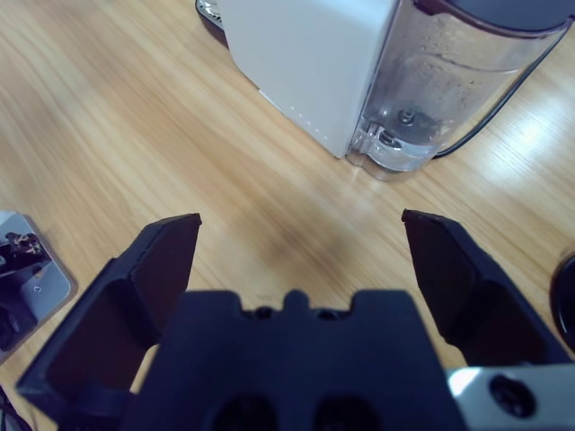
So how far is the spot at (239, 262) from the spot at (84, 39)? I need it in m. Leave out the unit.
0.349
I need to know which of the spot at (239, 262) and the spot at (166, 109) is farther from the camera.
spot at (166, 109)
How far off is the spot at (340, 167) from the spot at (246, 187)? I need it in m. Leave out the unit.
0.099
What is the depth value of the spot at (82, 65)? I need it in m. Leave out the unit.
0.314
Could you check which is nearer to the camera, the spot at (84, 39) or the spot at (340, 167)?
spot at (340, 167)
